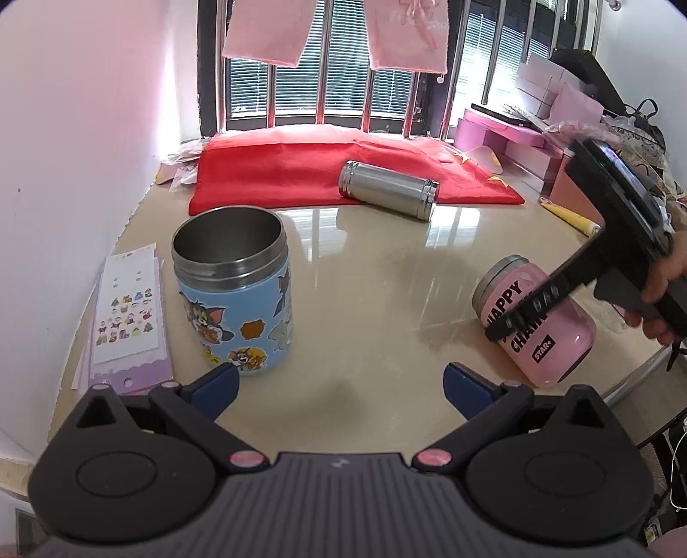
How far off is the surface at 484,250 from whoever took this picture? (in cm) 43.6 centimeters.
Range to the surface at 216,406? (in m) 0.112 meters.
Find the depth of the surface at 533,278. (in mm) 242 millimeters.
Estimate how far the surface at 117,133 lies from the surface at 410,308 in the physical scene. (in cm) 49.6 centimeters.
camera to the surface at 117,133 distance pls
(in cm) 36.9 centimeters.
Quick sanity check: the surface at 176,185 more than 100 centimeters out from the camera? No.
